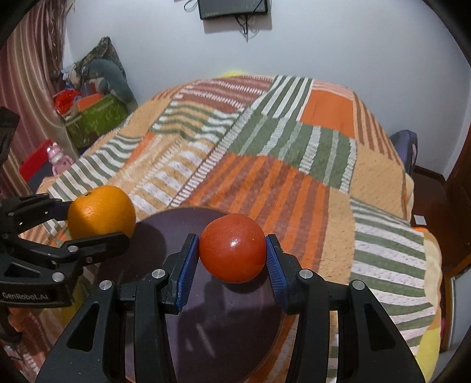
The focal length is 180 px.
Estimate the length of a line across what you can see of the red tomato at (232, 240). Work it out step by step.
Physical size: about 4.5 cm
Edge pixels: (232, 213), (232, 283)
Apparent size = 283 - 213 = 70 px
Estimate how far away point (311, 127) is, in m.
0.286
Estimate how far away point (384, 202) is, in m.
0.214
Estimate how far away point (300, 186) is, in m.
0.231
